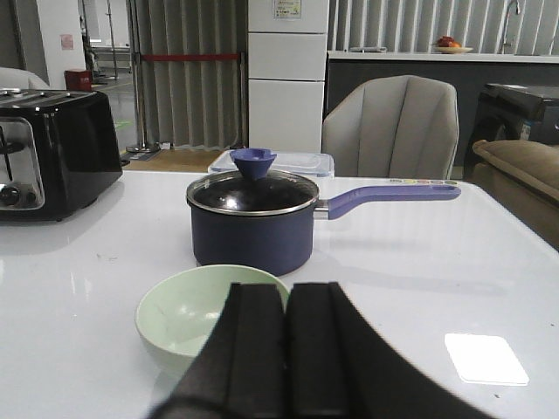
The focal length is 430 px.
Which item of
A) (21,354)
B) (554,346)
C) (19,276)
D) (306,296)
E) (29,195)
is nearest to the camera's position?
(306,296)

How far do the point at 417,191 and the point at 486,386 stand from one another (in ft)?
0.793

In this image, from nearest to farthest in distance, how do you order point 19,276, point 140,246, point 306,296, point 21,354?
point 306,296, point 21,354, point 19,276, point 140,246

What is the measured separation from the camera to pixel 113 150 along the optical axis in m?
0.811

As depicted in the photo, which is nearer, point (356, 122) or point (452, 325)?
point (452, 325)

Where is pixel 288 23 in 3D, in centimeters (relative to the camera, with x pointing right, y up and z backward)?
(8.5, 124.7, -305.9)

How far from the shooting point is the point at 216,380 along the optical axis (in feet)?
0.254

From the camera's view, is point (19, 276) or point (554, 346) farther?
point (19, 276)

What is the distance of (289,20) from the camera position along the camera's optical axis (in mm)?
3051

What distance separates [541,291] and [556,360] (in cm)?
13.0

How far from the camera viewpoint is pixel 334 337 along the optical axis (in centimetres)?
9.4

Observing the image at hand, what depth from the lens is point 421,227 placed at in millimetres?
687

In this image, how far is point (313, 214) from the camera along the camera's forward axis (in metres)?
0.548

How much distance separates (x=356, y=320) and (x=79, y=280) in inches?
19.50

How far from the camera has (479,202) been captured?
799 millimetres

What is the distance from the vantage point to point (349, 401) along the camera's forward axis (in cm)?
7.7

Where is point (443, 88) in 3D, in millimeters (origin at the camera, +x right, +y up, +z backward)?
(555, 369, -1443)

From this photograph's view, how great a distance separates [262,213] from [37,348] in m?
0.254

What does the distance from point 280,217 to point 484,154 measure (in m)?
1.404

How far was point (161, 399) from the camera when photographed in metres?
0.351

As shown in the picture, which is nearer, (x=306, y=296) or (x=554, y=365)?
(x=306, y=296)

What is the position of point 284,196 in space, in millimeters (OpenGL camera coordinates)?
(10, 3, -535)

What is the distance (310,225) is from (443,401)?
1.554 ft
